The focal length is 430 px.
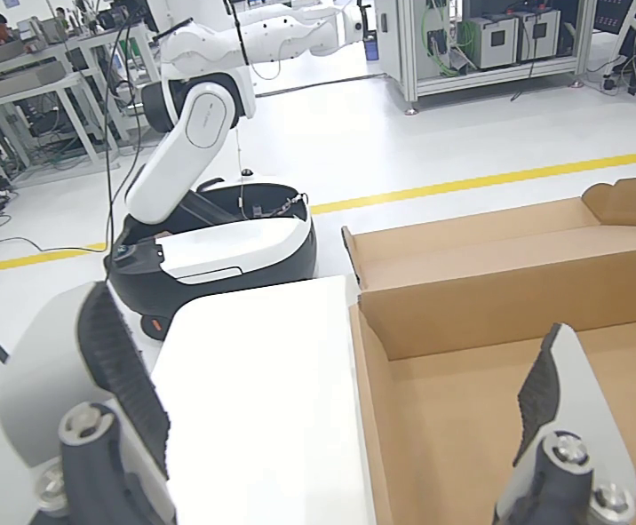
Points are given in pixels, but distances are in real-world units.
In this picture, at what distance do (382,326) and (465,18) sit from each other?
10.659 feet

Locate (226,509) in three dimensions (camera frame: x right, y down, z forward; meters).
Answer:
(-0.065, 0.174, 0.283)

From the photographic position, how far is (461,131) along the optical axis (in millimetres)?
2529

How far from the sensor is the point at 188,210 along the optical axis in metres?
1.447

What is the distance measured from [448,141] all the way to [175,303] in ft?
5.923

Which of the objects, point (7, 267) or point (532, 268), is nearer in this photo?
point (532, 268)

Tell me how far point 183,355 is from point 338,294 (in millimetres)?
169

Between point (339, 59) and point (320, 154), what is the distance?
2.208m

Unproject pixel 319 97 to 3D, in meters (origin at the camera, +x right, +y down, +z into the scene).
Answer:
(0.012, -1.314, 3.513)

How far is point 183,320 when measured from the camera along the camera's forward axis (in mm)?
453

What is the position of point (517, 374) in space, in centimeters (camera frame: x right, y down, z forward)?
(15.5, 8.6, 31.7)

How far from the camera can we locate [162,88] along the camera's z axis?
1.258 metres

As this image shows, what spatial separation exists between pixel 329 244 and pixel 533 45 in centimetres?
216.2

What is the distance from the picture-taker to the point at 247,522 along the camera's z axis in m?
0.274

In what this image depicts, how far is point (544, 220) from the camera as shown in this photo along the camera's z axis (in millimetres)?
541

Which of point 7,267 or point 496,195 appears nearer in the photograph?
point 496,195

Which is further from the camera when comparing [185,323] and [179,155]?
[179,155]

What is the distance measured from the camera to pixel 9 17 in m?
4.399

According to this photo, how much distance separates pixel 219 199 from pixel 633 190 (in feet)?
4.528

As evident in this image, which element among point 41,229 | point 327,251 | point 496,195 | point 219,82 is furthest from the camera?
point 41,229

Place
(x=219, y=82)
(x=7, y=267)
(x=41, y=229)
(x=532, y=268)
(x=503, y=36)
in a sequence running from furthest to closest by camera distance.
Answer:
(x=503, y=36) > (x=41, y=229) > (x=7, y=267) > (x=219, y=82) > (x=532, y=268)

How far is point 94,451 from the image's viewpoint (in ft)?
0.232

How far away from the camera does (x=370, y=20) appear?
3948mm
